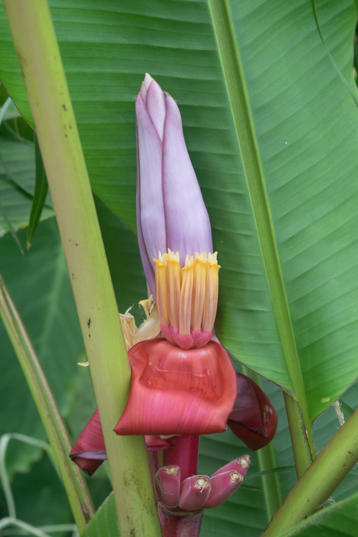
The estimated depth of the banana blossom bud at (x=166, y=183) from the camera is 30 cm.
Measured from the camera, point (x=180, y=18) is 31 cm away.
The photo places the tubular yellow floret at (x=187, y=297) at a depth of 30 cm.
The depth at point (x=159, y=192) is 30 cm.
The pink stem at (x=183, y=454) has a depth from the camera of 31 cm.
